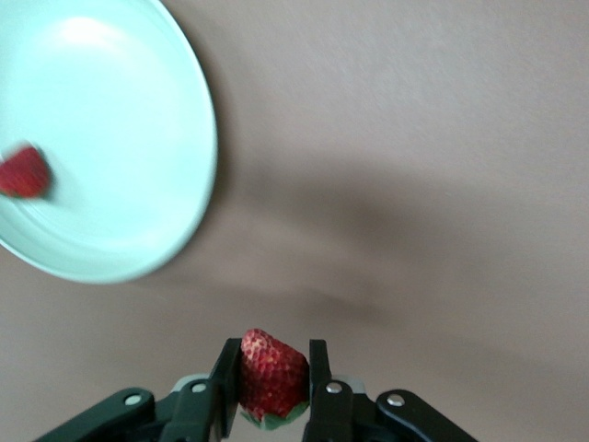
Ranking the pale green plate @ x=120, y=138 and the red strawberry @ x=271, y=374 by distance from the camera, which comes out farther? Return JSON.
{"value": "pale green plate"}
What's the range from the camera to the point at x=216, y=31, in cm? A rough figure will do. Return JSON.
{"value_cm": 21}
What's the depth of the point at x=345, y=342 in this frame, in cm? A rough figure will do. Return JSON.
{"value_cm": 25}
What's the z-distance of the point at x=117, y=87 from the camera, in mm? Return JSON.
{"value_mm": 225}
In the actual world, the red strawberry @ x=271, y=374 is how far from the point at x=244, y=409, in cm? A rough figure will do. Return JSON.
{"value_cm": 2}
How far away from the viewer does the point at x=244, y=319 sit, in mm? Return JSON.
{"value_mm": 259}
